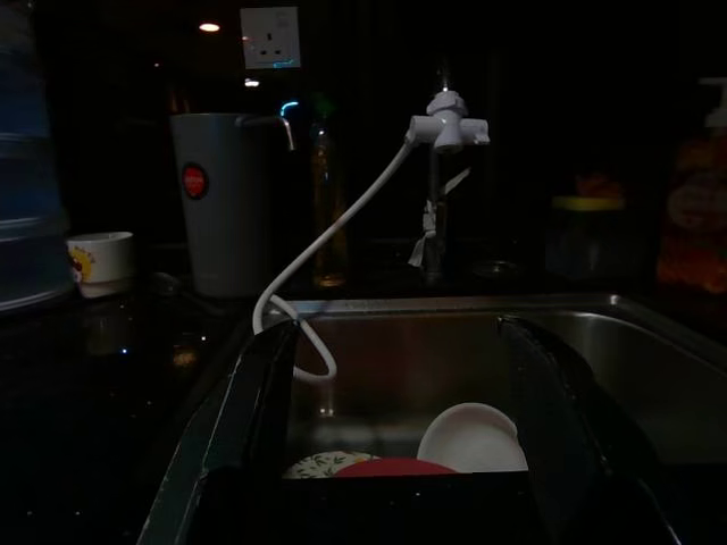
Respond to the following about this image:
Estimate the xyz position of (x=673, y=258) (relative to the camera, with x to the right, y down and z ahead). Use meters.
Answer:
(0.419, -0.005, 0.620)

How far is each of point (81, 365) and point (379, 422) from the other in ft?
1.28

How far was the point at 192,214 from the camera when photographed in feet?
1.95

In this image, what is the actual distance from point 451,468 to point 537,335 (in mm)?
534

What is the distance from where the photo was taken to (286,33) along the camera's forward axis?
66.5 cm

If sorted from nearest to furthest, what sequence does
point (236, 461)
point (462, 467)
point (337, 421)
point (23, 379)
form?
point (236, 461), point (23, 379), point (462, 467), point (337, 421)

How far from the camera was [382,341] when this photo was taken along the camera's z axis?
645 millimetres

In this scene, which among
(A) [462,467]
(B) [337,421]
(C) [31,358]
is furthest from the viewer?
(B) [337,421]

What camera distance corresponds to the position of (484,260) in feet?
2.38

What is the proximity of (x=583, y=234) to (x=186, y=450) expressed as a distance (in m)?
0.69

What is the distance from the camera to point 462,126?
0.49m

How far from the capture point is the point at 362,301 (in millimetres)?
658

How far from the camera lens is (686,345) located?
514mm

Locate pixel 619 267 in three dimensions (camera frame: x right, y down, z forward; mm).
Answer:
(375, 8, 672)

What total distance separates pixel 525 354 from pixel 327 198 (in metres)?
0.57

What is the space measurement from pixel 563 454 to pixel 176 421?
0.33 metres

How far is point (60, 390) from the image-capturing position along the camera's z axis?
37.5 cm

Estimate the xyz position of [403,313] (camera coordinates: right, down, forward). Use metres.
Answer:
(0.057, 0.072, 0.648)

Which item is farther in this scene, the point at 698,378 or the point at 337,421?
the point at 337,421

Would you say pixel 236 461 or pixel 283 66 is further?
pixel 283 66

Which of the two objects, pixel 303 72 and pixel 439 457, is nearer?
pixel 439 457

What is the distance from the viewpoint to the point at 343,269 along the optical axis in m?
0.68

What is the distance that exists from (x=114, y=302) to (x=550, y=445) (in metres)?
0.64
